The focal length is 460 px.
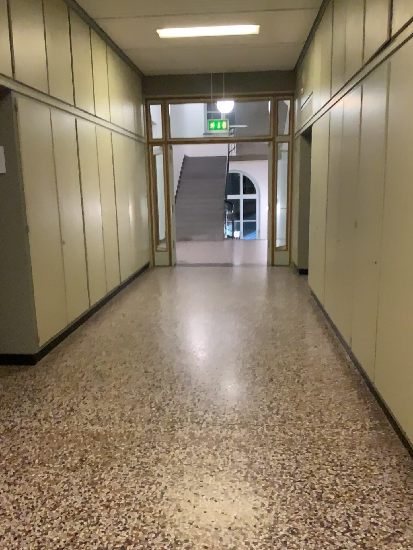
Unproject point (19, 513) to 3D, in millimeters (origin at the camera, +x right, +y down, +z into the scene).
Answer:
(-853, 1122, 2102)

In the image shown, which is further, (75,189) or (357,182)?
(75,189)

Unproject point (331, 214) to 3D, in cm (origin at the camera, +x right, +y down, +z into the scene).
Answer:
(119, -51, 436)

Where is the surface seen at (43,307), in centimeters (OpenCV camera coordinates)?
(-142, 33, 401)

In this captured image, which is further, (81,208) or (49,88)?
(81,208)

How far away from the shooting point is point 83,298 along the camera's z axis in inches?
195

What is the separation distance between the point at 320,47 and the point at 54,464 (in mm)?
4633

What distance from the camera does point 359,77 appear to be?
3.21 metres

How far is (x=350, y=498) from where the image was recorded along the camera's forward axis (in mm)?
2152

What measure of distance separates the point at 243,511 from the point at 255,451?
0.48m

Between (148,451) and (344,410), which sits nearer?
(148,451)

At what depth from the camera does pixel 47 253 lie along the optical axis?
4.08m

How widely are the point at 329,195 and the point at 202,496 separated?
3169mm

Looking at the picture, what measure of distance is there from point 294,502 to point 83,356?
2.39 metres

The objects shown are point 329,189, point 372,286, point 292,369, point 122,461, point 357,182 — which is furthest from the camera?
point 329,189

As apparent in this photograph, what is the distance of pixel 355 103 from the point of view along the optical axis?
3.37 m

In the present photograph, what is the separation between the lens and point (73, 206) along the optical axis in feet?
15.3

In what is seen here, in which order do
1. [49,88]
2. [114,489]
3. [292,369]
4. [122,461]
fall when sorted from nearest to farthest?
1. [114,489]
2. [122,461]
3. [292,369]
4. [49,88]

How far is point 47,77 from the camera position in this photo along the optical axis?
4.08 meters

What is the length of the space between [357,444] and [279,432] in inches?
17.3

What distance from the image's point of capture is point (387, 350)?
2.70 m

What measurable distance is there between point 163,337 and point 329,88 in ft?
9.45

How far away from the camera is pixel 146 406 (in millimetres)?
3088
